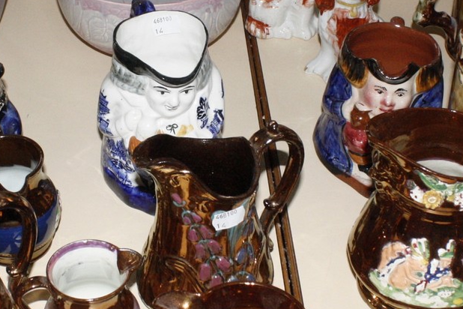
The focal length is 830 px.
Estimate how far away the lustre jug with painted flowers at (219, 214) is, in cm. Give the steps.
Edges: (152, 136), (151, 307)
Physical span ~ 21.3 cm
Span in the image = sqrt((152 - 151)**2 + (307 - 136)**2) = 171 px
Distance = focal length * physical span / span in the image = 830 * 21.3 / 171 = 103.4 cm
